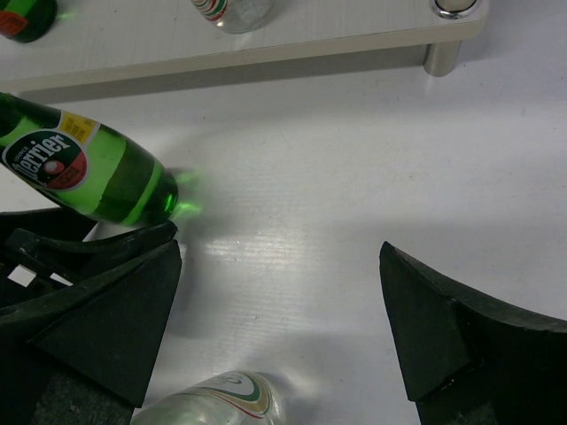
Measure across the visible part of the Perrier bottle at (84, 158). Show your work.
Actual size ≈ 6.3 cm
Edge pixels: (63, 205), (100, 123)
Apparent size = √((100 − 63)² + (205 − 123)²) = 90 px
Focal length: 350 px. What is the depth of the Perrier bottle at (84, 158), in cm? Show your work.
Distance = focal length × actual size ÷ apparent size = 350 × 6.3 ÷ 90 = 24.5 cm
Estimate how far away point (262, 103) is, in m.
0.321
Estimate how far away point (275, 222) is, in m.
0.287
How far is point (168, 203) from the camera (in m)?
0.298
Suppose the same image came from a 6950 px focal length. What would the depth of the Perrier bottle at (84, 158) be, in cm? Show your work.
Distance = focal length × actual size ÷ apparent size = 6950 × 6.3 ÷ 90 = 486.5 cm
